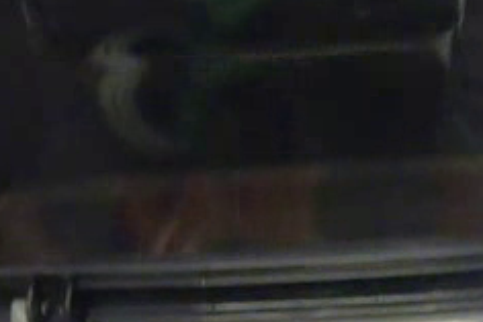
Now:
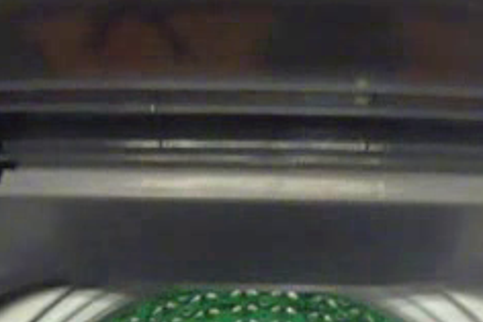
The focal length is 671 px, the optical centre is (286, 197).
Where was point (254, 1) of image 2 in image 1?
[274, 194]
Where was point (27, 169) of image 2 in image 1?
out of view
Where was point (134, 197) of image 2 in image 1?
out of view
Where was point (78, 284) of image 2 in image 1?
out of view
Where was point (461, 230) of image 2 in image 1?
out of view
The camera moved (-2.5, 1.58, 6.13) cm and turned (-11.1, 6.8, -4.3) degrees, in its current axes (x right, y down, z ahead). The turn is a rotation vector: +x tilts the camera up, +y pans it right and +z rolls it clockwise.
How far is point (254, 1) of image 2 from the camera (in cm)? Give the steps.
Match in image 1: (274, 194)
Lens distortion: too large to triangulate
Depth: about 20.7 cm
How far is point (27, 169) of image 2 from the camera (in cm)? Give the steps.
Match in image 1: out of view, so can't triangulate
Depth: about 24.3 cm
